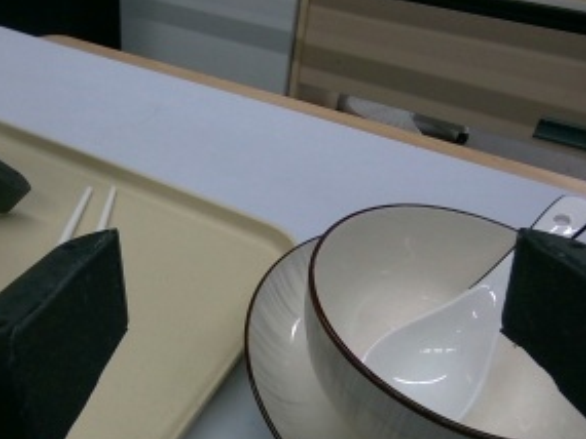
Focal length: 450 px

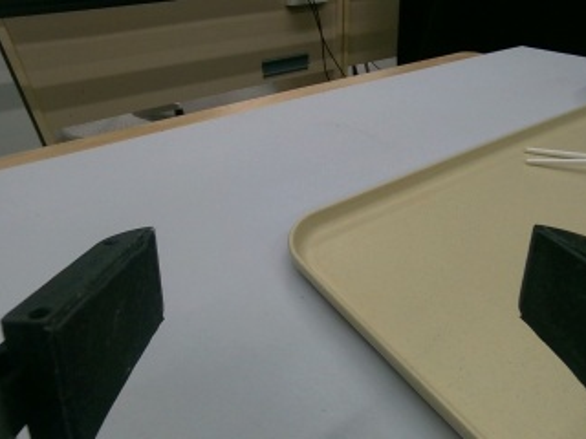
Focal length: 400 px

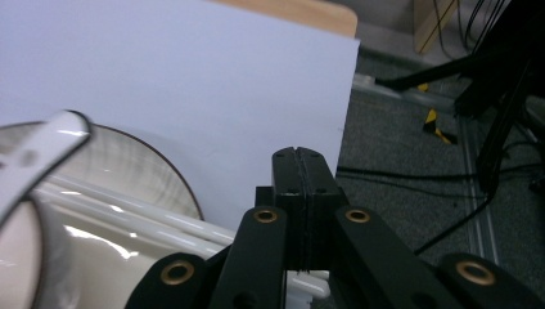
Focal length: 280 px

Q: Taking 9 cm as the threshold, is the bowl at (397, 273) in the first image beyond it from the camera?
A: Yes
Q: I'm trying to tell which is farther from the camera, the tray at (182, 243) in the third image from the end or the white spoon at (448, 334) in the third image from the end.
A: tray
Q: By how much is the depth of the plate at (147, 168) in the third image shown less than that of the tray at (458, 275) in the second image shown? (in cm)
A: 5.5
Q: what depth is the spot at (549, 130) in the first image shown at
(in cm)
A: 126.0
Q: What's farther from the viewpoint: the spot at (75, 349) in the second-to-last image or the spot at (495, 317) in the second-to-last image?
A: spot at (495, 317) in the second-to-last image
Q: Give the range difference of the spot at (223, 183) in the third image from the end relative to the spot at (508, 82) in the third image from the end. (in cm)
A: -91.0
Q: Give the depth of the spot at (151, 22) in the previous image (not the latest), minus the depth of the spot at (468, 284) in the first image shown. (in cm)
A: 99.5
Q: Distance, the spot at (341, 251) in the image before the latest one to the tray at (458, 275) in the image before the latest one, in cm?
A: 6.5
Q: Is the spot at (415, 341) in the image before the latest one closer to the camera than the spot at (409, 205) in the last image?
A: Yes
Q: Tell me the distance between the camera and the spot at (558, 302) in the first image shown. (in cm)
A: 8.4
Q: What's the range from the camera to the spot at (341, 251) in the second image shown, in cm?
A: 23.3
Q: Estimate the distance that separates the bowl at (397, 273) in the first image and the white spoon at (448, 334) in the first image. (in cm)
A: 3.4
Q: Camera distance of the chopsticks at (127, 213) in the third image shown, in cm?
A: 12.7
